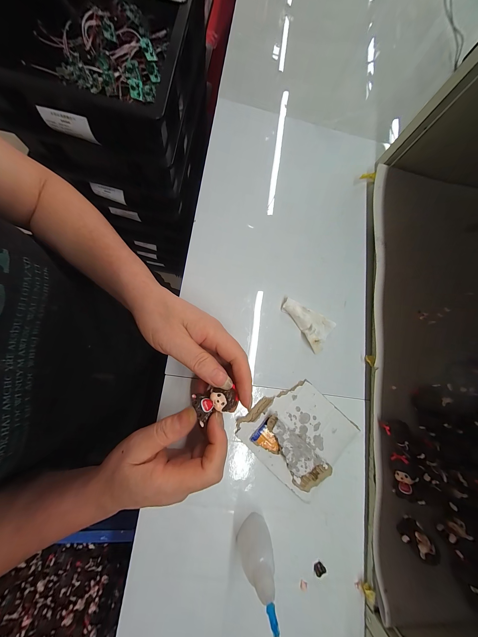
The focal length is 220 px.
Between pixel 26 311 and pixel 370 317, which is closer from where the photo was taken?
pixel 26 311

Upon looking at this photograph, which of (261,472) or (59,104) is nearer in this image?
(261,472)

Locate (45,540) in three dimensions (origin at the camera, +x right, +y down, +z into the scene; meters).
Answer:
(-0.180, 0.207, 0.201)

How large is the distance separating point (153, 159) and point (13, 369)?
395mm

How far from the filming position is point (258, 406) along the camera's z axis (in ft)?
0.835

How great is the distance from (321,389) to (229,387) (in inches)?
5.55

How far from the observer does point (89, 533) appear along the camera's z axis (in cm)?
45.2

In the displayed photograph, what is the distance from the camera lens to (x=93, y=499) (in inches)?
7.30

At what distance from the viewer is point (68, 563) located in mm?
462

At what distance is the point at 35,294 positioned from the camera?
0.191 meters

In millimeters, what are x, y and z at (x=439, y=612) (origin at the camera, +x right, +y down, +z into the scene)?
(203, 298, 220)

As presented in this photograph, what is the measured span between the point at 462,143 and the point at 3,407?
0.581 m

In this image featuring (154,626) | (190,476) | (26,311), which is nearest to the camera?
(190,476)

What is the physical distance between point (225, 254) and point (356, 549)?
1.881 feet

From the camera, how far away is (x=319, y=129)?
331 mm

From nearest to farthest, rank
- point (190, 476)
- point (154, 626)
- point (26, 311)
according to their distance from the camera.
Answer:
point (190, 476)
point (26, 311)
point (154, 626)

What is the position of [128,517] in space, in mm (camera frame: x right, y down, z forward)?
(-247, 442, 482)

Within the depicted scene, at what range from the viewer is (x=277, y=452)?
0.247 meters

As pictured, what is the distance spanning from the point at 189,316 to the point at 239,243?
40.3 cm

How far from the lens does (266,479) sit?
0.245 meters

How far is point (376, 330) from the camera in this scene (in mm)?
285

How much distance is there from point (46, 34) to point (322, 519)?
35.20 inches
